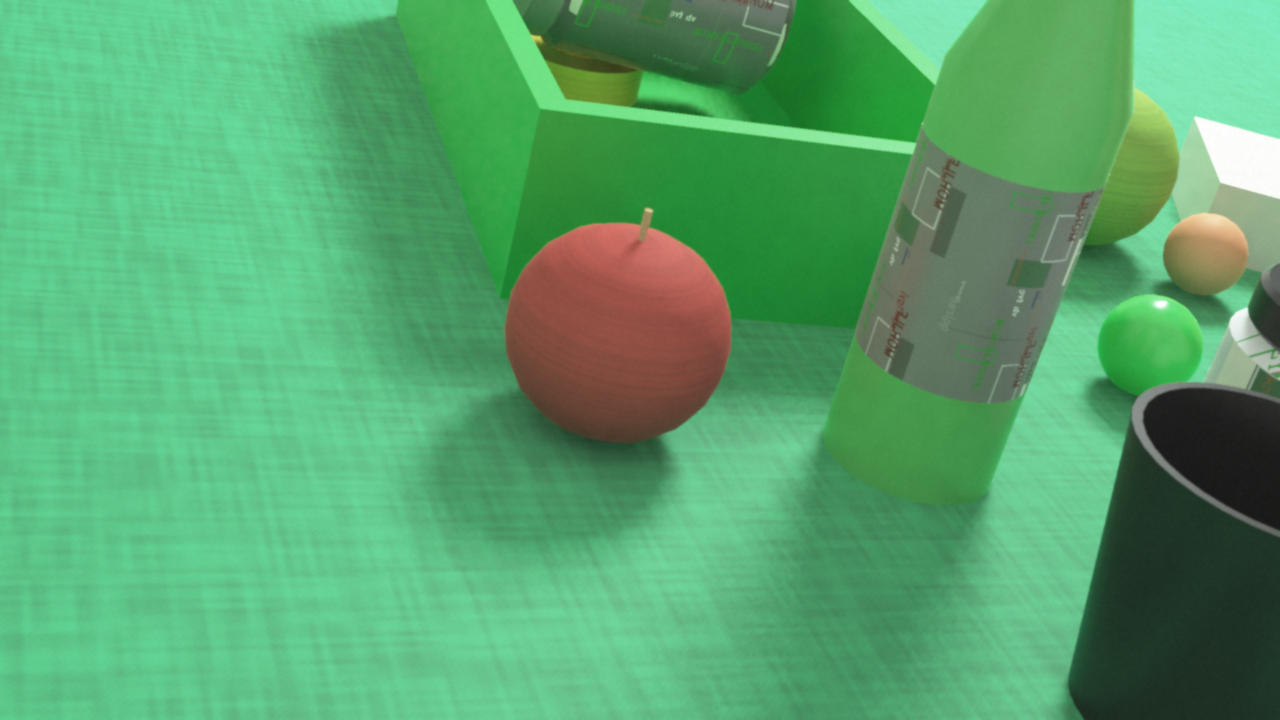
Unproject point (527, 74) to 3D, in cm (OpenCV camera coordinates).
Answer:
(-4.0, -10.3, 62.1)

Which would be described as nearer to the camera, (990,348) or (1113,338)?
(990,348)

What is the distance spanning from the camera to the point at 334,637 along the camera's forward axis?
1.453ft

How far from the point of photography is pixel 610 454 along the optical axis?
0.55m

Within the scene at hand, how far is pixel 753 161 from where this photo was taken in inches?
24.62

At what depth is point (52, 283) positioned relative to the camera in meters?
0.57

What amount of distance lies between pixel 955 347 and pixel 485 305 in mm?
175

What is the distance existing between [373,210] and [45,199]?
0.12 m

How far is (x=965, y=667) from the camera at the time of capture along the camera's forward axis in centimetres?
49.4

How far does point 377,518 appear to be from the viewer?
0.49 metres

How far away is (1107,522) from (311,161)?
36.5 cm

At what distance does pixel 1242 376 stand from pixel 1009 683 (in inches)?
4.98

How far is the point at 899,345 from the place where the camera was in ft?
1.81

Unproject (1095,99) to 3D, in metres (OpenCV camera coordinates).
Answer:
(0.134, -0.077, 0.507)

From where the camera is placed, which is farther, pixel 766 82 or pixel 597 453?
pixel 766 82

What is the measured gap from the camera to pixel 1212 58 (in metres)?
1.18

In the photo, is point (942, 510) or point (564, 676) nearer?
point (564, 676)
